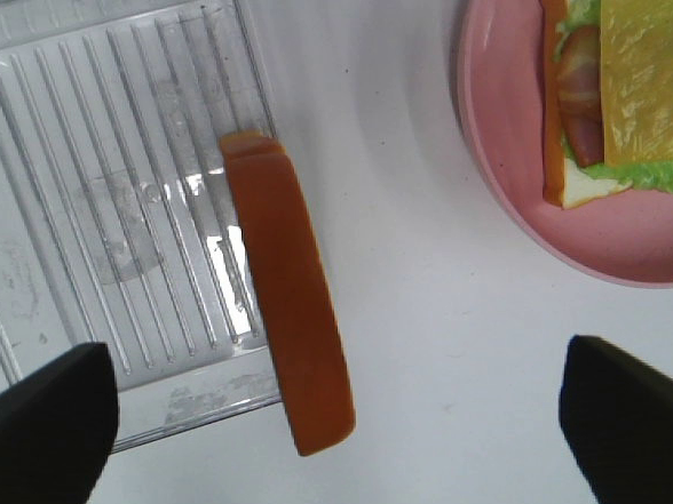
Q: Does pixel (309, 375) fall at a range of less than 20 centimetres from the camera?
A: Yes
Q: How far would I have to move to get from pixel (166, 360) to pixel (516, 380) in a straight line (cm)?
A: Close to 19.0 centimetres.
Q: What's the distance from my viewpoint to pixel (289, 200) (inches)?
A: Its depth is about 6.1 inches.
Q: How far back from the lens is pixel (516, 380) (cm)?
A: 31.9 centimetres from the camera.
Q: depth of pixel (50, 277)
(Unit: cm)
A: It's about 27.9 centimetres away.
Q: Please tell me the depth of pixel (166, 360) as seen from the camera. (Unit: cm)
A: 29.3 centimetres or so.
